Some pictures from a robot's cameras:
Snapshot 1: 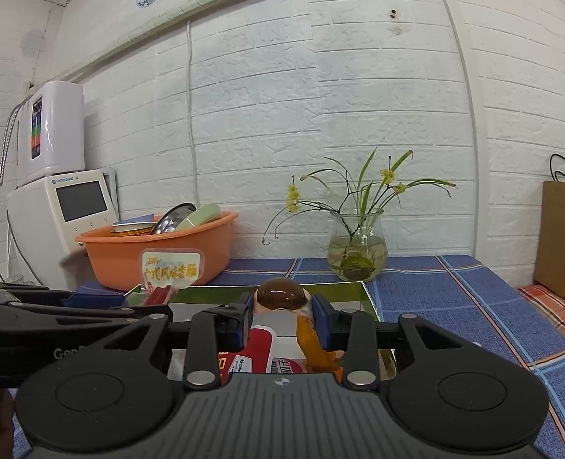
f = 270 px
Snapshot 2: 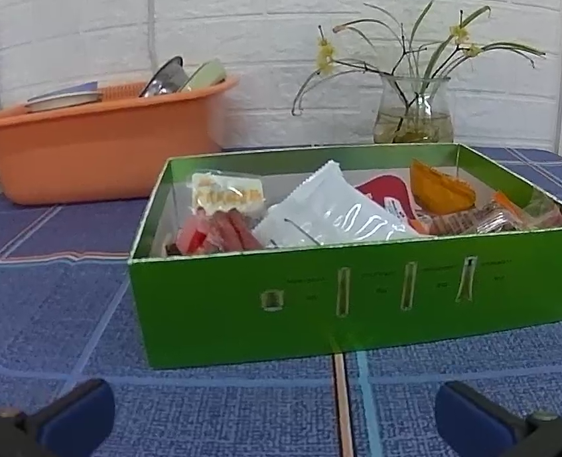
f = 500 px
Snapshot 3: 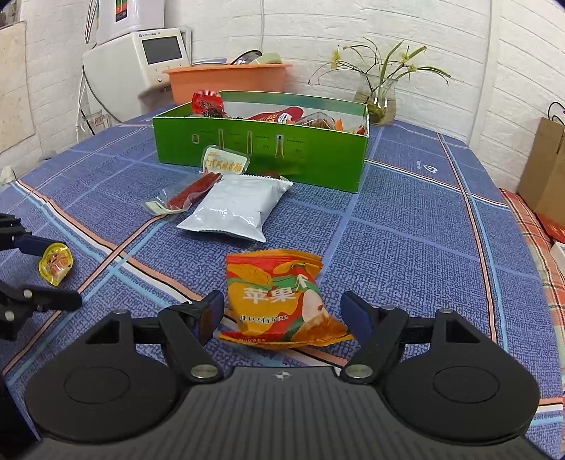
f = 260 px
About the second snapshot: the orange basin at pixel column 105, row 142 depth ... 20 inches
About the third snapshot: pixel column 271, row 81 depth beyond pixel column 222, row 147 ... 11 inches
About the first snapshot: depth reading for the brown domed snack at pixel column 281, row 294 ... 5 inches
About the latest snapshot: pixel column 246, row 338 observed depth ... 5 inches
